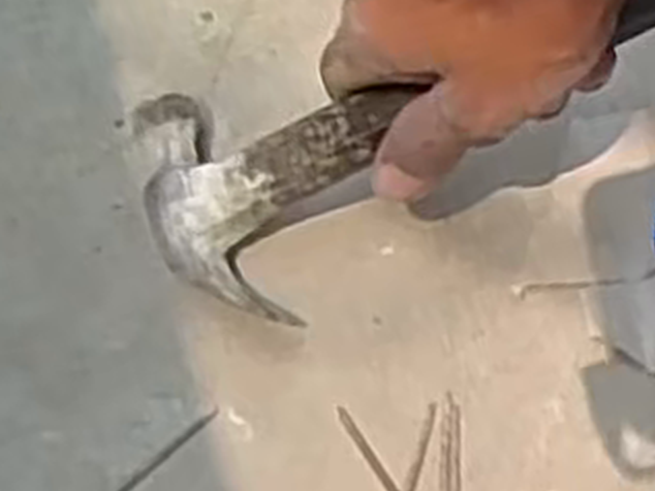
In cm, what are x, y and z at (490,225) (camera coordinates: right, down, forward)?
(6.3, -0.8, 53.8)

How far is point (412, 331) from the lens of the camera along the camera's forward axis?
525mm

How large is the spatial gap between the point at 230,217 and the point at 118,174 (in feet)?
0.201

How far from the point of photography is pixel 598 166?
0.548m

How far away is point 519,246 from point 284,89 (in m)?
0.115

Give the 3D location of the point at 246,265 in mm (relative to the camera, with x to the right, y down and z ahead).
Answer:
(-30, 7, 537)

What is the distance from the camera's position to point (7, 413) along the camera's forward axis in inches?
20.19

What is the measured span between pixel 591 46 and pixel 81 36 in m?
0.241

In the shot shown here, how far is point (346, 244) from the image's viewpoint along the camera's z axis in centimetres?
53.8

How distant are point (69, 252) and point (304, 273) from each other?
3.49 inches

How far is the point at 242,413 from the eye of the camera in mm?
509

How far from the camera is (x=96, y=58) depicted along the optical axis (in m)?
0.573

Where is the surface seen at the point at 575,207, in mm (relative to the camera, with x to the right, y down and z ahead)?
(95, -15, 539)

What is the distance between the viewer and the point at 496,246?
0.534 meters

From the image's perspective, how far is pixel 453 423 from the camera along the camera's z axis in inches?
19.89

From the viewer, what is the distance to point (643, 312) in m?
0.521

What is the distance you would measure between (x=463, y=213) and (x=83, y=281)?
14.5cm

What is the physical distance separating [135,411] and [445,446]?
0.112 metres
